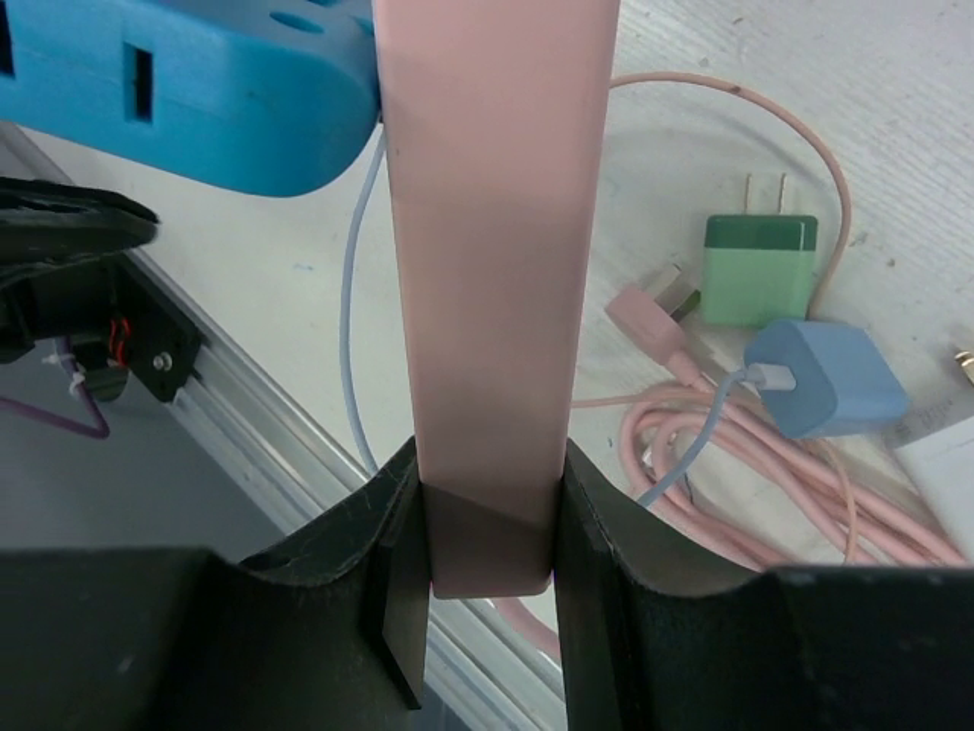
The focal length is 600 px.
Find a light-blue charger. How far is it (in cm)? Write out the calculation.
Position in the image: (846, 392)
Edges: (796, 320), (852, 433)
Apparent span = √((852 − 796)² + (433 − 320)²) = 126 px
True span ≈ 4.7 cm
Depth = focal length × true span / apparent span = 600 × 4.7 / 126 = 22.4 cm
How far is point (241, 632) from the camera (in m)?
0.043
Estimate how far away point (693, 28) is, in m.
0.248
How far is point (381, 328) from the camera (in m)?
0.354
